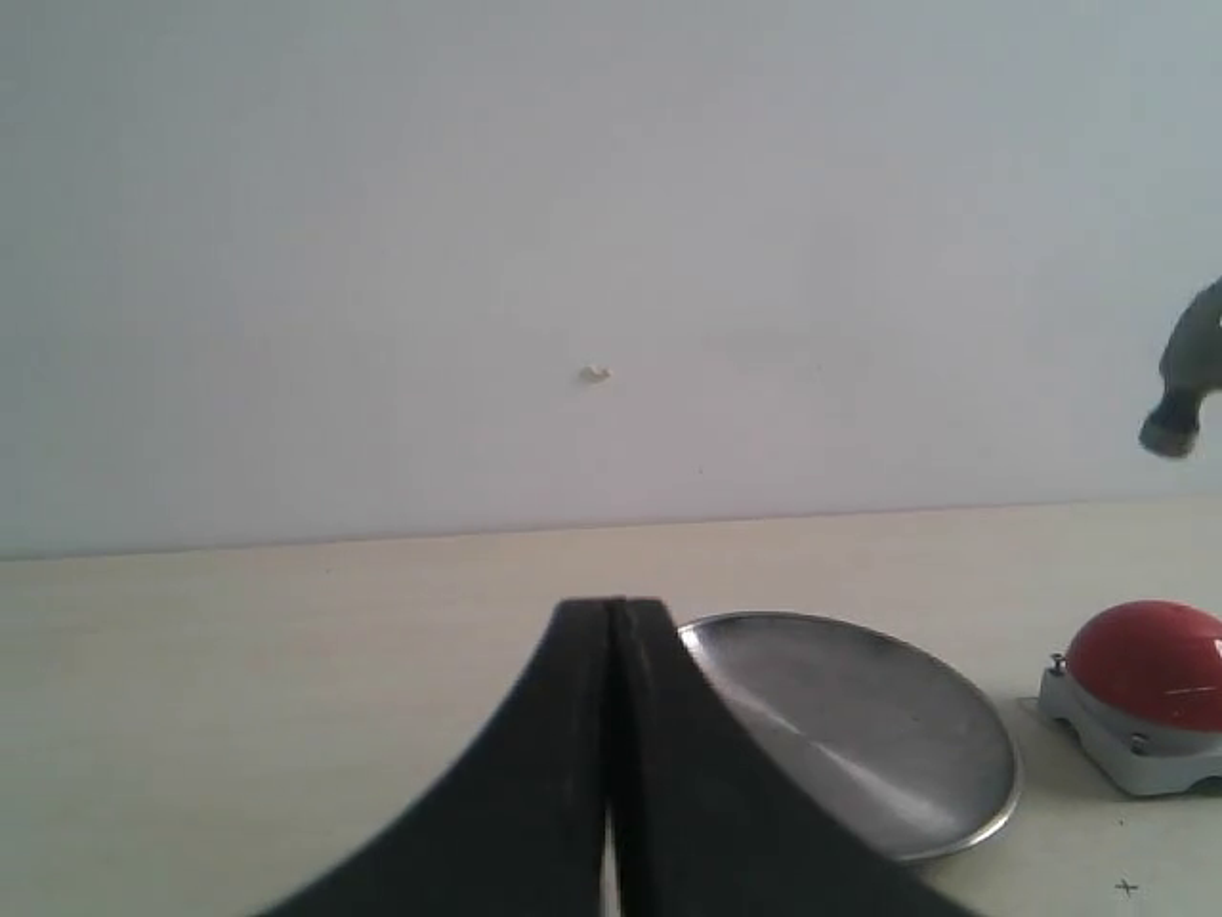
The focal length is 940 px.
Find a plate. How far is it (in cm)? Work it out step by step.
Position in the image: (860, 726)
Edges: (732, 613), (1001, 828)
Size in the image = √((1001 - 732)² + (828 - 613)²) = 344 px
True size ≈ 19.0 cm
Distance from the camera = focal length · true size / size in the image = 940 · 19.0 / 344 = 51.9 cm
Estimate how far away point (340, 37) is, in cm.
56.5
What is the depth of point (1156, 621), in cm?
48.9
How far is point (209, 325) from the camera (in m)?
0.616
